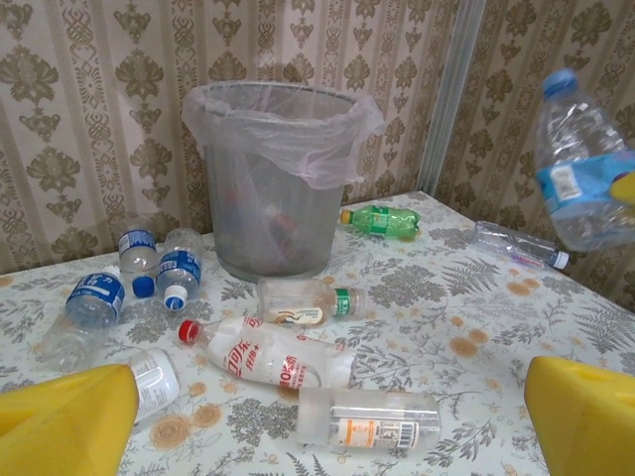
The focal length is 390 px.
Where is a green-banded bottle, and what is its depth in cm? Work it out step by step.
Pixel: (373, 220)
Endpoints: (378, 234), (381, 207)
Apparent size = √((381 - 378)² + (234 - 207)²) = 27 px
Physical size ≈ 5.7 cm
Depth = focal length · physical size / apparent size = 390 · 5.7 / 27 = 82.3 cm
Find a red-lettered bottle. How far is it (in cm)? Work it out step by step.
Pixel: (259, 351)
Endpoints: (257, 381), (273, 324)
Apparent size = √((273 - 257)² + (381 - 324)²) = 59 px
Physical size ≈ 7.4 cm
Depth = focal length · physical size / apparent size = 390 · 7.4 / 59 = 48.9 cm
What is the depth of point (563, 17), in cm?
72.9
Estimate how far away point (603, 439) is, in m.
0.068
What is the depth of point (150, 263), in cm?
60.3
